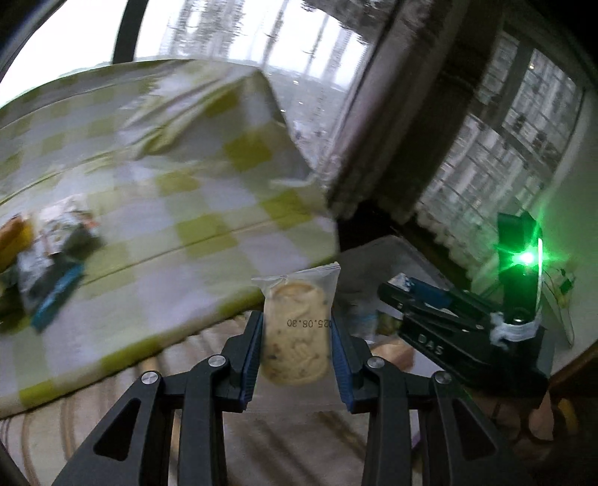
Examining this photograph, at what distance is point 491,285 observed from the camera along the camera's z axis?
3.666 ft

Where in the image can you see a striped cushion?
(81, 417)

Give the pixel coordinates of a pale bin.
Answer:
[374, 258]

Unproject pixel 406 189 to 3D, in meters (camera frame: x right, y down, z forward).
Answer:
(0.759, -0.473, 1.403)

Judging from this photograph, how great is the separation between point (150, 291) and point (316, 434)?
168 millimetres

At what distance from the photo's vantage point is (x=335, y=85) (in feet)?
2.701

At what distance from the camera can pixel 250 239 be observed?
9.73 inches

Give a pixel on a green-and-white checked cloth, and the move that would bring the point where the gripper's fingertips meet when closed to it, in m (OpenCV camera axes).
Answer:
[179,194], offset (-0.145, -0.115, 0.127)

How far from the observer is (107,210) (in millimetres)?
204

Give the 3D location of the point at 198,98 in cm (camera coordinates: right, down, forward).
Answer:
(-15.9, -26.4, 28.9)

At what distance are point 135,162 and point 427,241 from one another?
6.156 ft

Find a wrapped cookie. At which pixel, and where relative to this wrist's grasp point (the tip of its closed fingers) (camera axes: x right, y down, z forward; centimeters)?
(297, 329), offset (0.1, -0.1, -2.3)

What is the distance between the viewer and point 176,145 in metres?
0.290

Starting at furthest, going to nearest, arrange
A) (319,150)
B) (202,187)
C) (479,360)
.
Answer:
(319,150) → (202,187) → (479,360)

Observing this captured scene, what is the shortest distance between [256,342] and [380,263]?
41.1 centimetres

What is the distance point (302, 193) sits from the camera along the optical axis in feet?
1.006

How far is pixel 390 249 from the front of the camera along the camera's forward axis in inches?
16.87

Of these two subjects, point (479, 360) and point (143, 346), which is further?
point (143, 346)

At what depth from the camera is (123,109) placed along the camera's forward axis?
0.289m

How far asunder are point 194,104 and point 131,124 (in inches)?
5.34

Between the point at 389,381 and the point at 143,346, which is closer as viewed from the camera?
the point at 389,381
